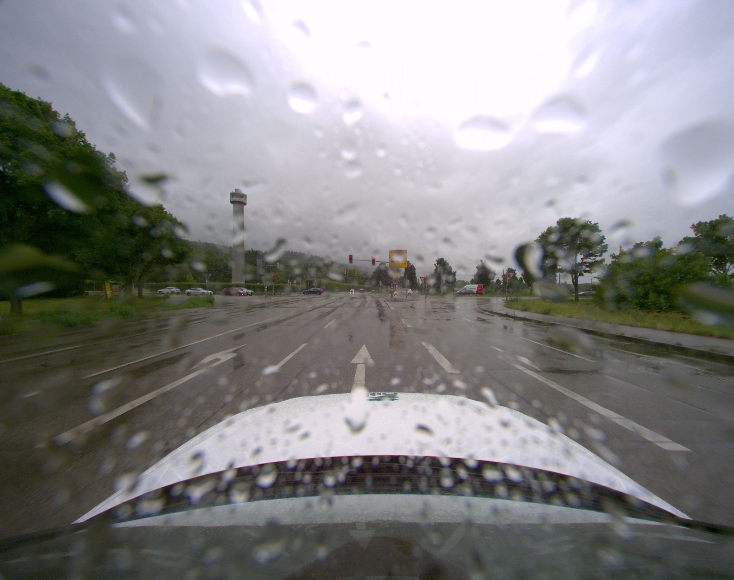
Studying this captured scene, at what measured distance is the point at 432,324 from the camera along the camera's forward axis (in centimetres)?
1170

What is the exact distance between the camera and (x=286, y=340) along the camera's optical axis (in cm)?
811

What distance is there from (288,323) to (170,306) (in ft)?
45.0

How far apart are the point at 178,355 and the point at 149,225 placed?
21503mm

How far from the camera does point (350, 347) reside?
7.08 m

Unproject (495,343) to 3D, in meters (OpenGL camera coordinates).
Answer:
(3.48, -1.55, -7.76)

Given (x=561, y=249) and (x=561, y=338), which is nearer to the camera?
(x=561, y=338)

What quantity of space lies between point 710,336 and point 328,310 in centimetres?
1644

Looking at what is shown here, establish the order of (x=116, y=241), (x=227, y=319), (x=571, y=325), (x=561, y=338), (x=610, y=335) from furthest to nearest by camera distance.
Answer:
1. (x=116, y=241)
2. (x=227, y=319)
3. (x=571, y=325)
4. (x=610, y=335)
5. (x=561, y=338)

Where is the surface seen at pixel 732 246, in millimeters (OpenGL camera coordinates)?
(37730, 4299, -28728)

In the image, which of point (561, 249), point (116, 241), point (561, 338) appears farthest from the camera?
point (561, 249)

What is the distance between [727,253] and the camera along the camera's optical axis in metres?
29.0

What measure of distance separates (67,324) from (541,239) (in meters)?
38.4

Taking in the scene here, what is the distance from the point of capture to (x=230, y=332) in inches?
380

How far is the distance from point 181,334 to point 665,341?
14922mm

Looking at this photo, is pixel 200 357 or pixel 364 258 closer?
pixel 200 357

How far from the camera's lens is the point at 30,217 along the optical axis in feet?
41.5

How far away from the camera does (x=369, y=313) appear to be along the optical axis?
54.1ft

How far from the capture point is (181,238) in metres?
31.0

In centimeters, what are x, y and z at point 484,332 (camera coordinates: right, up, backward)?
(401, -155, -977)

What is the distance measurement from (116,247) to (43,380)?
2063cm

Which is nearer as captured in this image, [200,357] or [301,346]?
[200,357]

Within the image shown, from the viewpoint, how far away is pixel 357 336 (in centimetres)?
869
